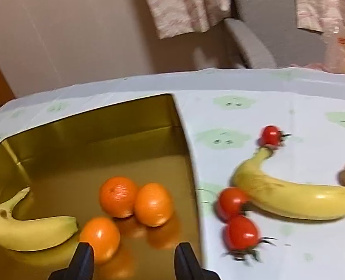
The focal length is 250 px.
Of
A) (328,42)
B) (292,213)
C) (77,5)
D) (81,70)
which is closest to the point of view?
(292,213)

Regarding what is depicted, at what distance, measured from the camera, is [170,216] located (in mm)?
225

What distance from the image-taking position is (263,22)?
85.8cm

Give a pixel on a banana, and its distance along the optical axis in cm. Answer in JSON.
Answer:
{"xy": [28, 227], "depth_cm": 20.4}

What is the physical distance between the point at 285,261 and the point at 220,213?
2.79 inches

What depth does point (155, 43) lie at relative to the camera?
1.259m

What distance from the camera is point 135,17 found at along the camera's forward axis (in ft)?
3.857

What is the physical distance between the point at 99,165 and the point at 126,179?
9.6 centimetres

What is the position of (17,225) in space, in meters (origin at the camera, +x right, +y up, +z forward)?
(-0.154, -0.082, 0.205)

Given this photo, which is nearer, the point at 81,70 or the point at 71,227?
the point at 71,227

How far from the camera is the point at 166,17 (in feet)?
3.228

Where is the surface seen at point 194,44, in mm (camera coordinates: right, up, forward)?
(128, 498, 1240)

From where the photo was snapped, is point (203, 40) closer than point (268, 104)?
No

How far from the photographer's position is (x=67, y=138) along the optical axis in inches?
13.80

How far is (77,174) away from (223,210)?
0.198 meters

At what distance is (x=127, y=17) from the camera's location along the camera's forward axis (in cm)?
118.0

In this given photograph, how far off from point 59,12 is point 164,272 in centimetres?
142.0

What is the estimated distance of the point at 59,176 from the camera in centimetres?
31.1

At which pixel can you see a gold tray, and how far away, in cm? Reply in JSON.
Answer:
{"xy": [93, 129], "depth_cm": 34.8}

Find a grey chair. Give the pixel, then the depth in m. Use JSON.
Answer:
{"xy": [257, 6], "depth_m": 0.835}
